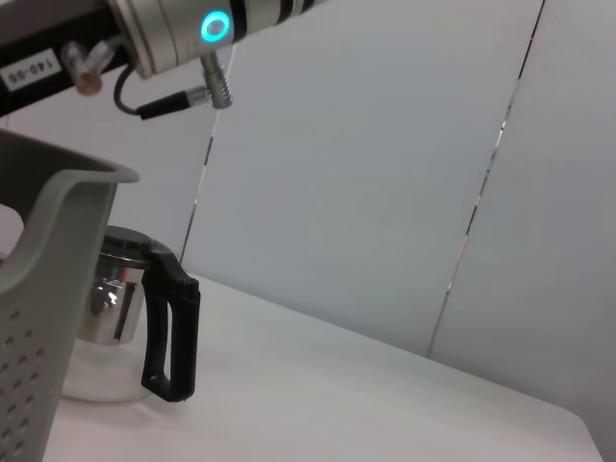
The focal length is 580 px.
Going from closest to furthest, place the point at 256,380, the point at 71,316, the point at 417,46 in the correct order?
the point at 71,316 < the point at 256,380 < the point at 417,46

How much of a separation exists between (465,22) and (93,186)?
68.7 cm

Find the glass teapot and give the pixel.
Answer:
[134,321]

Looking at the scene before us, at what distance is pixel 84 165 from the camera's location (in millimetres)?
277

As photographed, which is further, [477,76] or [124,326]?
[477,76]

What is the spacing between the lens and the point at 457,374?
0.78 metres

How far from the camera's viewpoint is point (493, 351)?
0.81 m

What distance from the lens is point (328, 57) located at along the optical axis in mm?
821

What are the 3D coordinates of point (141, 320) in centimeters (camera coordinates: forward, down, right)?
(52.3, 7.6, -14.2)

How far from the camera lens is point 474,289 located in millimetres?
814

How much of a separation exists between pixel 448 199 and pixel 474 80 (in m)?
0.16

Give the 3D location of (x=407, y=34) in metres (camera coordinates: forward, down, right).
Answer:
(0.800, -0.273, 0.143)

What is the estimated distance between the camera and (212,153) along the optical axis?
862 mm

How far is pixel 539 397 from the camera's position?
0.81 meters

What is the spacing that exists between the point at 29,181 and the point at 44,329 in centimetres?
9.2

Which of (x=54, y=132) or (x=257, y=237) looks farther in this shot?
(x=257, y=237)

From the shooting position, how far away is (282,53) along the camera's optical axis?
83.2cm

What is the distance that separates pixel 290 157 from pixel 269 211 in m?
0.08
